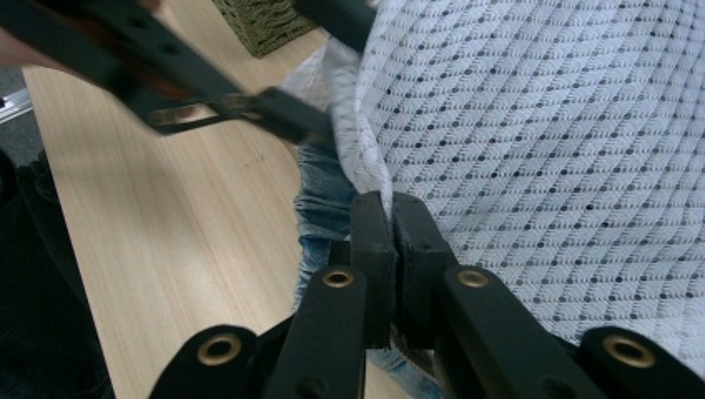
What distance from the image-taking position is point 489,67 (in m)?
0.17

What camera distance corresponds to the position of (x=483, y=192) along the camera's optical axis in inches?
6.90

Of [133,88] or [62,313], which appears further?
[62,313]

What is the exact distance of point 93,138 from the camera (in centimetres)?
27.9

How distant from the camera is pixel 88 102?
0.29 meters

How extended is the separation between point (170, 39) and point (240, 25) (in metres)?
0.18

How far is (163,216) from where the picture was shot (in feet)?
0.81

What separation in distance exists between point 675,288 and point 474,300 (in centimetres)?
16.8

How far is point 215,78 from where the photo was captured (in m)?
0.12

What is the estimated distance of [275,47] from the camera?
29.3cm

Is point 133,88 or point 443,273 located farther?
point 133,88

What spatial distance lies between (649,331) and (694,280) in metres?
0.04

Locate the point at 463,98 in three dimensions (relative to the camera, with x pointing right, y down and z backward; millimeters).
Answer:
(54, -48, -174)

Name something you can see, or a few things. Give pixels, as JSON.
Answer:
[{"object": "denim", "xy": [321, 200]}]

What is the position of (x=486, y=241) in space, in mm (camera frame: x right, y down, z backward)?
(65, 21, -176)

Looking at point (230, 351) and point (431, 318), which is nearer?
point (230, 351)

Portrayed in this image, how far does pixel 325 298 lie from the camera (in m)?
0.07

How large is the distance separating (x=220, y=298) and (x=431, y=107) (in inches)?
6.43
